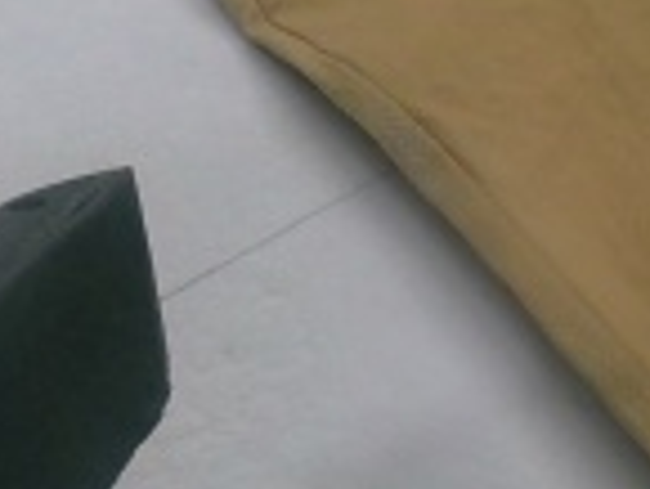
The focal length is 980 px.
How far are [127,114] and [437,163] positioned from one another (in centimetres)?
5.5

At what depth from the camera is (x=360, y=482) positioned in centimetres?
14.0

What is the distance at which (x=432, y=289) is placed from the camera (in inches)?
6.18

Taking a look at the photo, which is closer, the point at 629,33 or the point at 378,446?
the point at 378,446

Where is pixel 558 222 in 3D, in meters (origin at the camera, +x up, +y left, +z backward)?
(0.004, -0.040, -0.162)

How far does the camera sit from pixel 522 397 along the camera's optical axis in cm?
14.6

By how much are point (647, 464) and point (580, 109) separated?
68mm

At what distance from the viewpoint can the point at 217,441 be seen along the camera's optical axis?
0.145 meters

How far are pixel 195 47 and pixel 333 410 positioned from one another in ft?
0.252

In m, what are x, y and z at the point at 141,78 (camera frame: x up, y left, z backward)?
(0.029, 0.032, -0.183)

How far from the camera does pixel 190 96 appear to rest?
18.1 centimetres

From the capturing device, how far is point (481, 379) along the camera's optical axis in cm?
14.8

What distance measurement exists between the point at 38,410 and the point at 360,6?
12.5cm

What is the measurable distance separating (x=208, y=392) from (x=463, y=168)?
0.183 ft

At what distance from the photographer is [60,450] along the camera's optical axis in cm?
8.4

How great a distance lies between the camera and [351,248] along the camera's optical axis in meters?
0.162

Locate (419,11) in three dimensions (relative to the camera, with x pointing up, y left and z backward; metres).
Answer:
(0.044, -0.018, -0.188)

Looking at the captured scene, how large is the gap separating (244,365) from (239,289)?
0.013 m

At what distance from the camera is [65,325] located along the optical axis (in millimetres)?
85
